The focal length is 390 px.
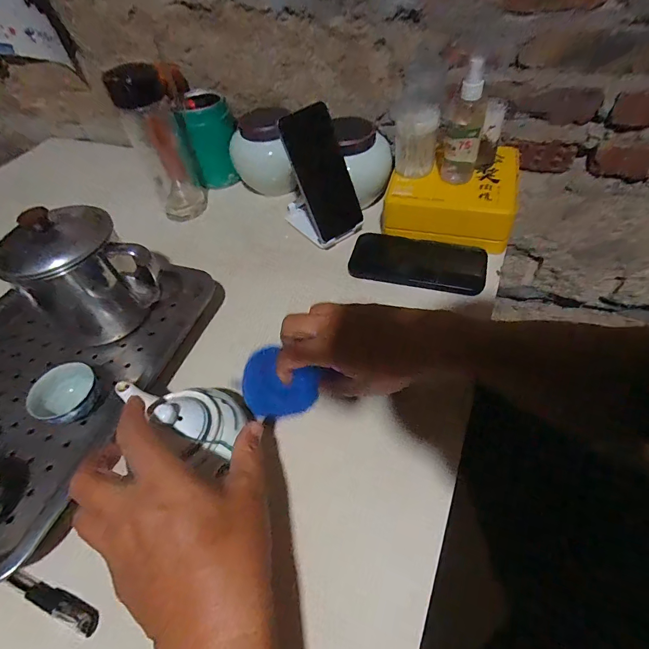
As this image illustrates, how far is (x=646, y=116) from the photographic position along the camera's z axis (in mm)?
503

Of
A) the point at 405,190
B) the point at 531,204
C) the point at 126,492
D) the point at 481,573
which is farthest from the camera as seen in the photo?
the point at 531,204

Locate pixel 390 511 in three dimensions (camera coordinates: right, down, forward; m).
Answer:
(0.058, 0.166, 0.343)

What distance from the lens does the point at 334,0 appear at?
1.677ft

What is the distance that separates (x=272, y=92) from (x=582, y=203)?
1.690 feet

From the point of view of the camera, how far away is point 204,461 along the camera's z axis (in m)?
0.316

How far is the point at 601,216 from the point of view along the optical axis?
1.971 ft

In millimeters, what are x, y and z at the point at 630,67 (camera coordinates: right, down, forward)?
(376, -317, 478)

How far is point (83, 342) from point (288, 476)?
0.278m

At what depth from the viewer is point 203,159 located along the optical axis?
0.632 meters

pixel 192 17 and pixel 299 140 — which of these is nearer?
pixel 299 140

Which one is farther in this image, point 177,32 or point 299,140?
point 177,32

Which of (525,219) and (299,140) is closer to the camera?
(299,140)

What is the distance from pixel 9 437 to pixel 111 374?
4.08 inches

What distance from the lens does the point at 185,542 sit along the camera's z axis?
21.3 centimetres

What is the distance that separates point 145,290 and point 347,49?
1.444 feet

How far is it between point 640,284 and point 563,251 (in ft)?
0.478

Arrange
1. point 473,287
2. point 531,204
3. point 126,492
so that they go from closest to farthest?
point 126,492
point 473,287
point 531,204

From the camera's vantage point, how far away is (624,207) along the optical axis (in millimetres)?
583

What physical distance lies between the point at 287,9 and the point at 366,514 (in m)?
0.648

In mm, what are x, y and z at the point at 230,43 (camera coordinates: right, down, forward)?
(-145, -432, 598)

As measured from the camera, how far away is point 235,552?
215 millimetres

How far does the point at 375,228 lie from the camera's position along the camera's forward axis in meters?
0.605
